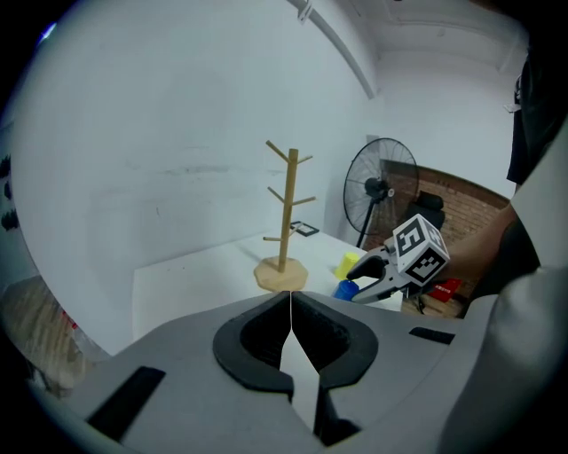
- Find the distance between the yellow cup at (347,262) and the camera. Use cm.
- Around 38.1 centimeters
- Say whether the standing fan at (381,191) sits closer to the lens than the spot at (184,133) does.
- No
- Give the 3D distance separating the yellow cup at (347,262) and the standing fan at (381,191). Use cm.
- Around 85.5 centimeters
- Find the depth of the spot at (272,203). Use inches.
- Around 25.0 inches
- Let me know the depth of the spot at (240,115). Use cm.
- Around 38.1 centimeters
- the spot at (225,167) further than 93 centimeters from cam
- No
